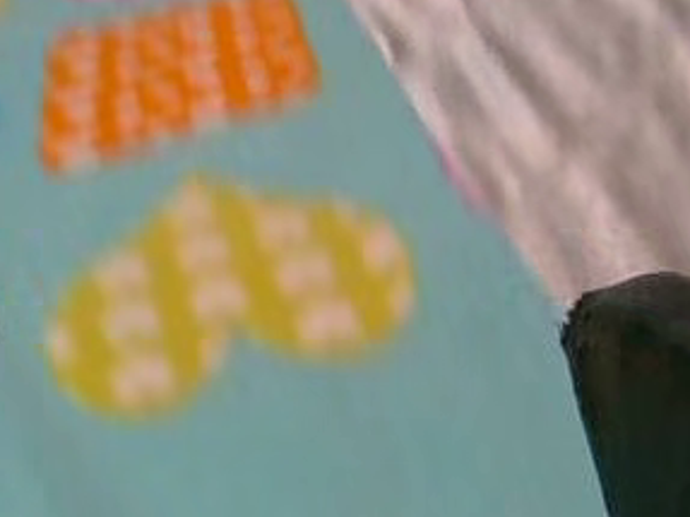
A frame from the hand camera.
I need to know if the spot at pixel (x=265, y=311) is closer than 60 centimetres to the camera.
yes
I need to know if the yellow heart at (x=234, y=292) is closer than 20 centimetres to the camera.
no
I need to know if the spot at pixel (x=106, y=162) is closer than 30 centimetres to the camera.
no
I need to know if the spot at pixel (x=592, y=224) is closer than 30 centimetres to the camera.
no
